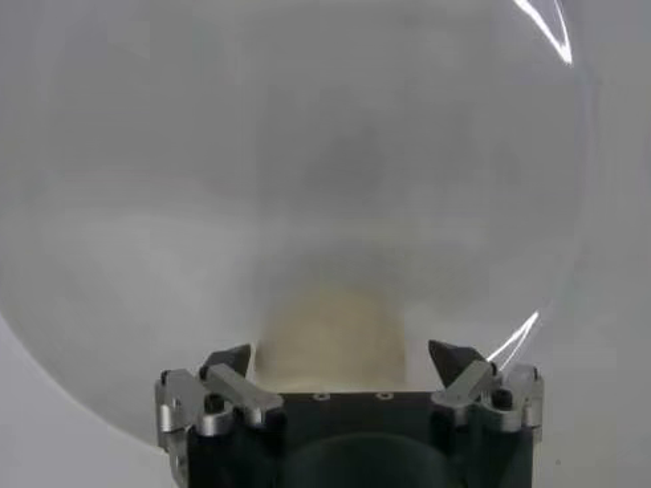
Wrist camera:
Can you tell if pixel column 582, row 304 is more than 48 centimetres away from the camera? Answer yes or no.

no

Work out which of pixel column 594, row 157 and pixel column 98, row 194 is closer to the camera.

pixel column 98, row 194

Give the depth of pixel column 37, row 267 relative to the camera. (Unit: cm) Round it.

21 centimetres

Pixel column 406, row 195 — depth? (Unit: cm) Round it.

25 centimetres

